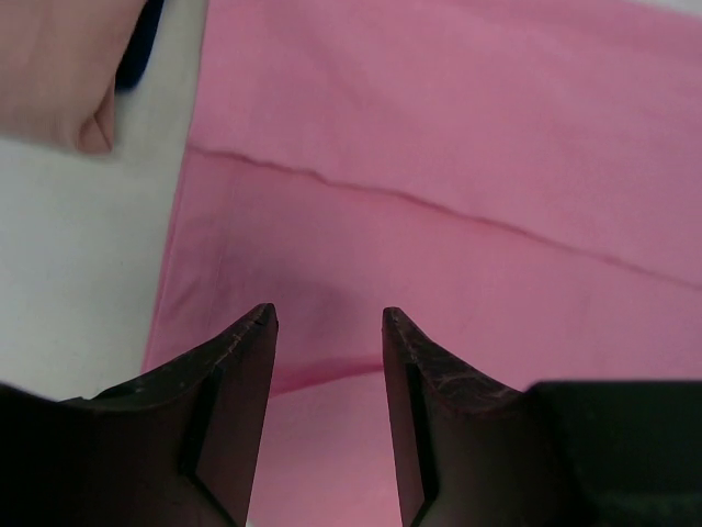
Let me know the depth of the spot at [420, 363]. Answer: 92 mm
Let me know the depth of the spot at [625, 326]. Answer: 199 mm
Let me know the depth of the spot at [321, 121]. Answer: 187 mm
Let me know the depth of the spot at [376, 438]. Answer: 198 mm
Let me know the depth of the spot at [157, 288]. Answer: 190 mm
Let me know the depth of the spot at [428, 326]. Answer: 195 mm
